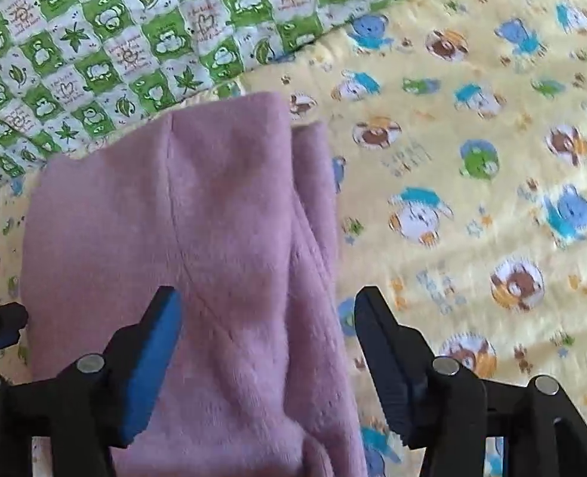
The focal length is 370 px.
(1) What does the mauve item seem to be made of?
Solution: Soft fabric
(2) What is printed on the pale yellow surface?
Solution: It is printed with colourful cartoon animals and small stars or flowers.
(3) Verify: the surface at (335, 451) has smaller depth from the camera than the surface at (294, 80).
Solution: yes
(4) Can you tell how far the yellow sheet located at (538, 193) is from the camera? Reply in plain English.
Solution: The depth is 17.4 cm.
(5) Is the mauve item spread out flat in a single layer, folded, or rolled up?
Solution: Folded
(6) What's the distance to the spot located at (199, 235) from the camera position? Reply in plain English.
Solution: Looks like 17.9 cm.
